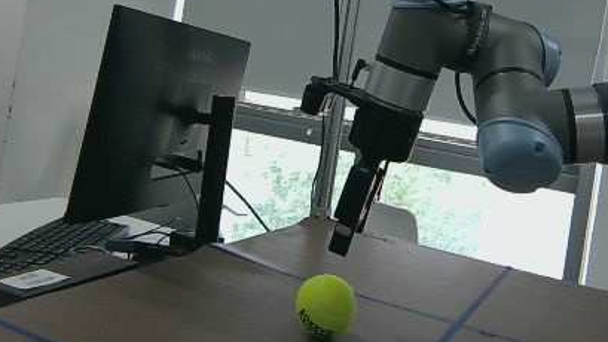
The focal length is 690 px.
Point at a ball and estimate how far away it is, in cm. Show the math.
Pixel: (324, 296)
Endpoints: (326, 274), (326, 338)
Size in the image = 338 - 274 = 64 px
True size ≈ 6.8 cm
Depth = focal length * true size / size in the image = 690 * 6.8 / 64 = 73.3 cm
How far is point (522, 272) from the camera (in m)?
1.22
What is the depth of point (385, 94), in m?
0.74
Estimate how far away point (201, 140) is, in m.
1.26
